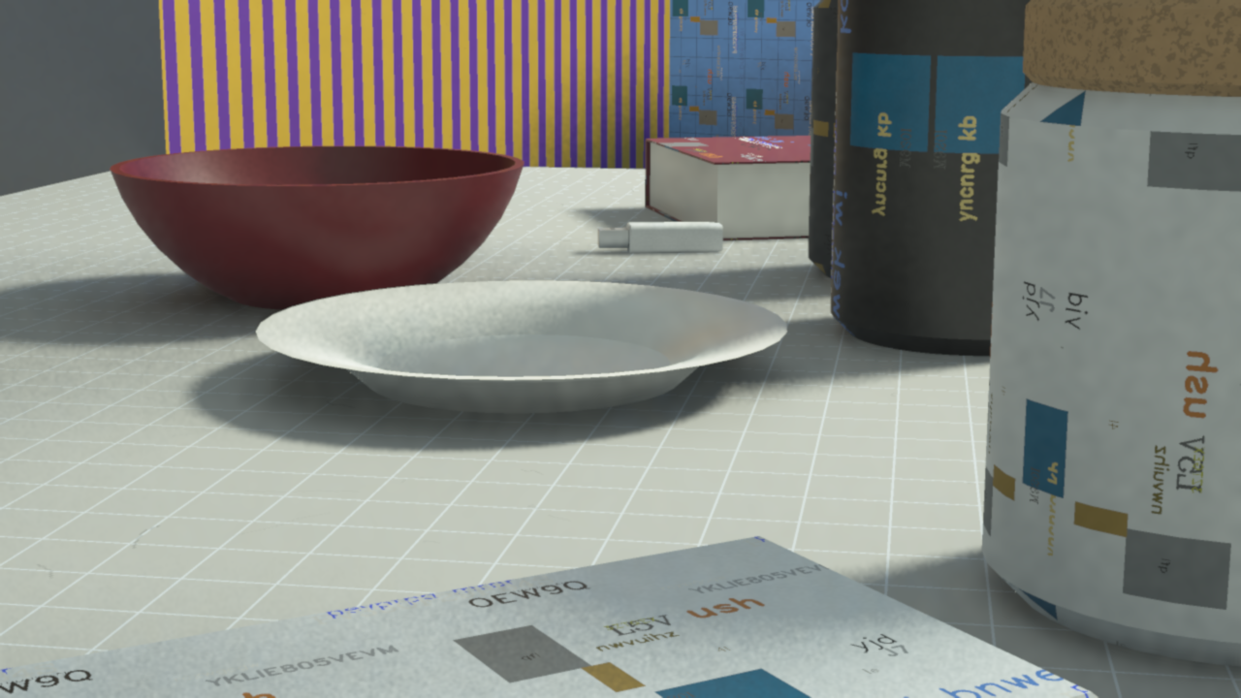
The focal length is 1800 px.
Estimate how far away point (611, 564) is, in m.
0.254
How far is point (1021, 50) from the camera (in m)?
0.496
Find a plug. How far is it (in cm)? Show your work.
Pixel: (663, 237)
Endpoints: (597, 237), (722, 237)
Span in the image = 722 - 597 = 125 px
Physical span ≈ 5.0 cm
Distance from the camera = focal length × physical span / span in the image = 1800 × 5.0 / 125 = 72.0 cm
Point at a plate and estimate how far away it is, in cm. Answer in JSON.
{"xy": [522, 341], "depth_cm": 51.8}
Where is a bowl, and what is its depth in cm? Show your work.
Pixel: (317, 223)
Endpoints: (143, 231), (497, 223)
Span in the image = √((497 - 143)² + (231 - 223)²) = 354 px
Physical span ≈ 11.4 cm
Distance from the camera = focal length × physical span / span in the image = 1800 × 11.4 / 354 = 58.0 cm
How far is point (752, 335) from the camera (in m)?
0.479
